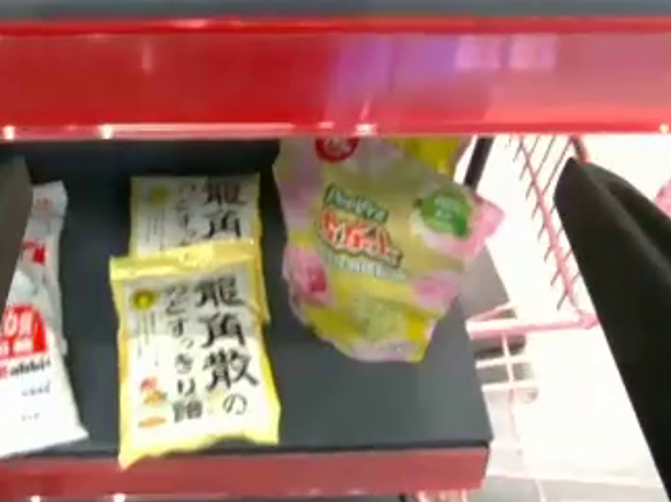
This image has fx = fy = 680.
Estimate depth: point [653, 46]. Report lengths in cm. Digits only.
29.7
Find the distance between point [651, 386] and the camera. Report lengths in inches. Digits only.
4.0
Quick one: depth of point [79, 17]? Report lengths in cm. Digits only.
23.8
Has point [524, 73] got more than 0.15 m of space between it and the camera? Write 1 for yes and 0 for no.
1
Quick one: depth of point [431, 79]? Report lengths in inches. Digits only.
11.4
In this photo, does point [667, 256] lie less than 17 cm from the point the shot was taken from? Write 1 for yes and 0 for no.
1
